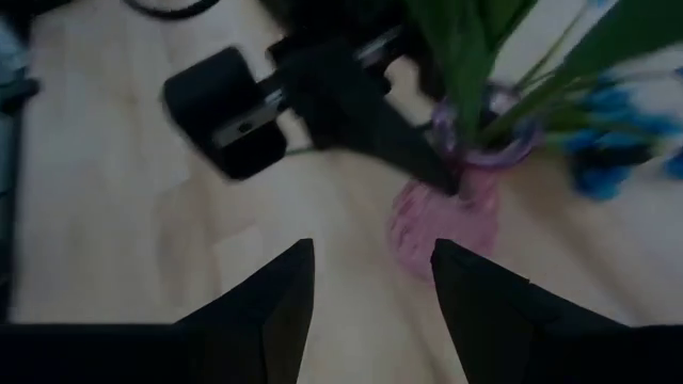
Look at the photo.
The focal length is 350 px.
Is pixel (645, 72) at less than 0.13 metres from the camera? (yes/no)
no
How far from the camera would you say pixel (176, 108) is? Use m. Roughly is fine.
Close to 0.14 metres.
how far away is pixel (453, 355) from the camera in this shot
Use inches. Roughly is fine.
I'd estimate 9 inches.
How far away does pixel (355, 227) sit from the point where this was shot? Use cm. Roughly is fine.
29 centimetres or so.
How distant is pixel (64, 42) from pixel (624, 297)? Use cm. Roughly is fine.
The distance is about 69 centimetres.
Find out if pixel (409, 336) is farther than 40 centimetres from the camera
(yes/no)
no
